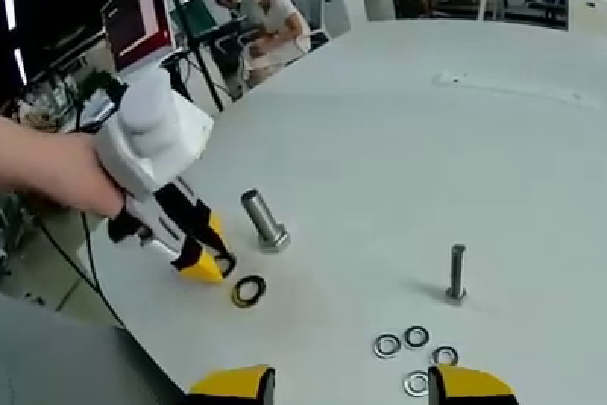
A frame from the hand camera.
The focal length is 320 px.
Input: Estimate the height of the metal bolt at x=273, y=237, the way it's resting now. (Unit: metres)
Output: 0.067
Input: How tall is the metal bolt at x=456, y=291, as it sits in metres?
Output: 0.059
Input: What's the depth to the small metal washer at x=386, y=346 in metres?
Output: 0.225
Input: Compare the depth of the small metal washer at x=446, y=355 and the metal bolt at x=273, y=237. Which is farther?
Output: metal bolt
